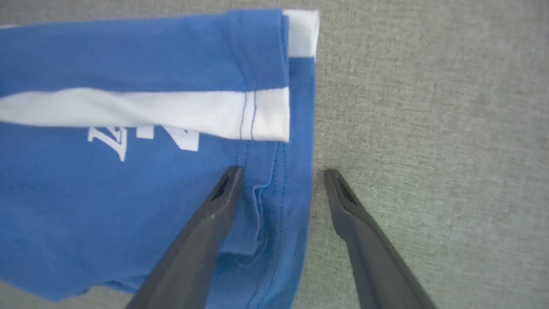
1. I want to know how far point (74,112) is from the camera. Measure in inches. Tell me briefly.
Somewhere near 3.9 inches.
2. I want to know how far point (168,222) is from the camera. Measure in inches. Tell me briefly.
Somewhere near 4.2 inches.
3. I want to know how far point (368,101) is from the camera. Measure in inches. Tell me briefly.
Somewhere near 3.6 inches.
